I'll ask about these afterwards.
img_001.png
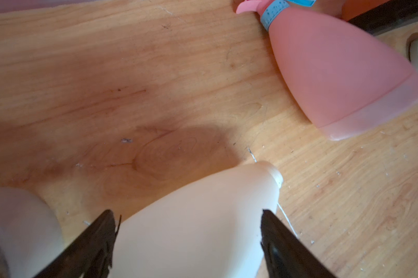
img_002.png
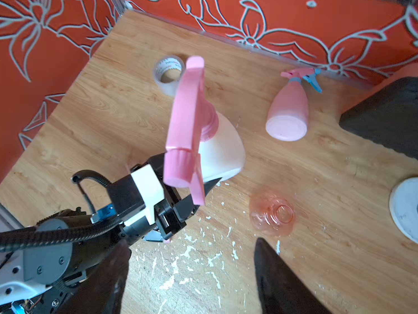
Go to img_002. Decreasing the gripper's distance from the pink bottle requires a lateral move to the right.
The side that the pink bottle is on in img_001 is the right.
